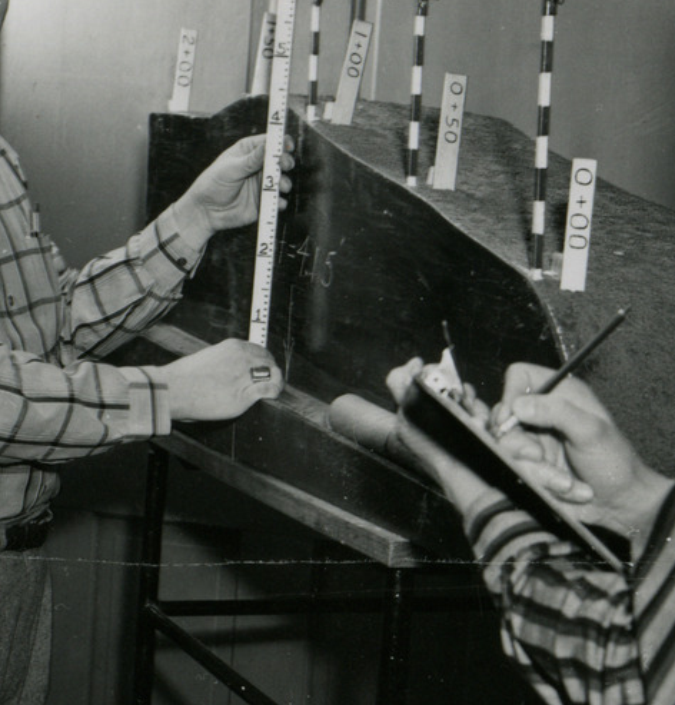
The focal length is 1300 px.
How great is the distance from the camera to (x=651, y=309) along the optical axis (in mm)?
1314

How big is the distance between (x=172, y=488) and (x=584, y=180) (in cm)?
71

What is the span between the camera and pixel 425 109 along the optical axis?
151 centimetres

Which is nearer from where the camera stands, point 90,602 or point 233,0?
point 233,0

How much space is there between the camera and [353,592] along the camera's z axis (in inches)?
78.6

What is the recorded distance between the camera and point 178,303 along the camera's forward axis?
1587 mm

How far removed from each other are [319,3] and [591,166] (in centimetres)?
36

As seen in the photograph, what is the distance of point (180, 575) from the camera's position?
1.96m

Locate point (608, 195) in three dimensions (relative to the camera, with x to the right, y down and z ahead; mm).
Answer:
(294, -171, 1401)

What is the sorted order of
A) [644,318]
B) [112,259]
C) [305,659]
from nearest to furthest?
[644,318] → [112,259] → [305,659]

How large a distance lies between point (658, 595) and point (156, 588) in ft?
3.07

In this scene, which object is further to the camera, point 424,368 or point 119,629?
point 119,629

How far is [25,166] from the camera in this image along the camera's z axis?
1.58m

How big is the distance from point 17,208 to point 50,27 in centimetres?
22

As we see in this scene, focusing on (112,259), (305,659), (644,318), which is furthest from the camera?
(305,659)

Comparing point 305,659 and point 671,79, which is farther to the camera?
point 305,659

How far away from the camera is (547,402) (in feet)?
4.01

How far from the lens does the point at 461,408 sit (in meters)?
1.23

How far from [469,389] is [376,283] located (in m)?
0.19

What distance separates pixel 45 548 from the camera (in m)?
1.66

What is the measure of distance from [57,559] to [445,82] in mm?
776

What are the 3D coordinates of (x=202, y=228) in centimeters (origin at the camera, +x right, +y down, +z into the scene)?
(-16, -15, 155)

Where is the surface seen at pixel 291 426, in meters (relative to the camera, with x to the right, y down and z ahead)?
(-0.05, 0.08, 1.50)
